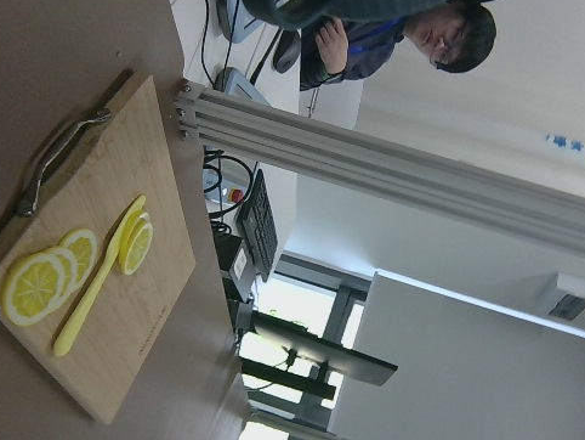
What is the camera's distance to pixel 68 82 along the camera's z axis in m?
0.45

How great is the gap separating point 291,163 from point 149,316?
0.849 ft

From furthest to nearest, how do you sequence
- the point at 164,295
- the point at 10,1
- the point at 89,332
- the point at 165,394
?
the point at 165,394 → the point at 164,295 → the point at 89,332 → the point at 10,1

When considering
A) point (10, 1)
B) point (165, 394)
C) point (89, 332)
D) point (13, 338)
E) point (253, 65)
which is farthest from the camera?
point (253, 65)

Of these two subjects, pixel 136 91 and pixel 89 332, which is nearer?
pixel 136 91

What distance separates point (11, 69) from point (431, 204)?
1.281 ft

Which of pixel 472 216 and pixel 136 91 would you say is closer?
pixel 136 91

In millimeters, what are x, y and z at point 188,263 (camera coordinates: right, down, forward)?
(-139, 58, 765)

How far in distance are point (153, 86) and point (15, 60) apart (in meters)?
0.16

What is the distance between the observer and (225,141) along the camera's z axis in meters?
0.63

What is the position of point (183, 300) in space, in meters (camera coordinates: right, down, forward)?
(-0.159, 0.119, 0.832)

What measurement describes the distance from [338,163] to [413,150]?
78 mm

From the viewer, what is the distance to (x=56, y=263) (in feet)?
1.48

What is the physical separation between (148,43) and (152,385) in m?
0.49

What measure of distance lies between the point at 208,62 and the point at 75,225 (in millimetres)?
521

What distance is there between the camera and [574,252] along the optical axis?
0.57 m

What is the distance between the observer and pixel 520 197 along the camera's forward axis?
21.80 inches

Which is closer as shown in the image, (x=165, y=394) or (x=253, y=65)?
(x=165, y=394)

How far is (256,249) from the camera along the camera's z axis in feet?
4.84

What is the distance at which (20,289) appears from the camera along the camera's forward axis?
16.55 inches

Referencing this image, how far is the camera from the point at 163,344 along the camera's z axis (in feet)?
2.63

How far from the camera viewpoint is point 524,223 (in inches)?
22.32

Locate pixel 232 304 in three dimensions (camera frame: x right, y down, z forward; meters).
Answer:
(-0.142, 0.201, 1.342)
